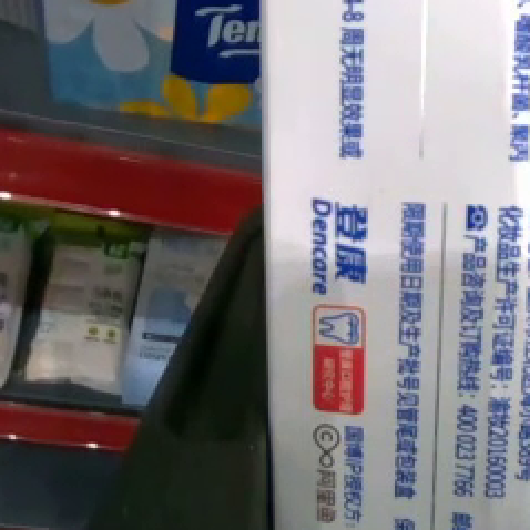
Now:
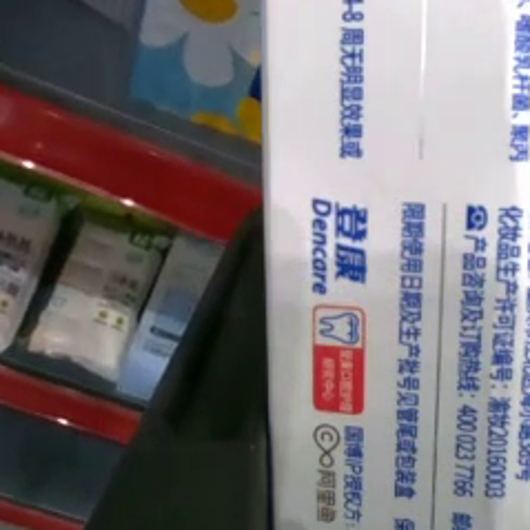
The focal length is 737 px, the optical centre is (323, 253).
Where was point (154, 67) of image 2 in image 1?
[69, 64]
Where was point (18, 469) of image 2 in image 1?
[49, 500]
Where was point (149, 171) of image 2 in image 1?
[89, 171]
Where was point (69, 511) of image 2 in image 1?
out of view
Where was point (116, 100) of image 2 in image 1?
[40, 107]
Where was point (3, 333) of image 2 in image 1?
out of view
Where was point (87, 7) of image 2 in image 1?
out of view
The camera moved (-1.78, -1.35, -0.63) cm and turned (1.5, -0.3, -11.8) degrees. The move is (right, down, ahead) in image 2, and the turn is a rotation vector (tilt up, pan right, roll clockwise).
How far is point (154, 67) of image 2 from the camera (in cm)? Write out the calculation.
In image 1: (69, 64)
Lens distortion: small
With the camera's turn undone = (69, 64) rotated by (-1.5, 0.3, 11.8) degrees = (117, 38)
Disparity in x = 117 - 154 = -37 px
Pixels from centre = 117 - 323 = -206 px
Depth = (focal length * move right - pixels from centre * move ahead) / disparity = (737 * (-1.78) - (-206) * (-0.63)) / (-37) = (-1311.86 - 129.78) / (-37) = -1441.64 / (-37) = 39.0 cm
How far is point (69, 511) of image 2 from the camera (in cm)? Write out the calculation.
In image 1: out of view, so can't triangulate
Depth ~ 104.9 cm
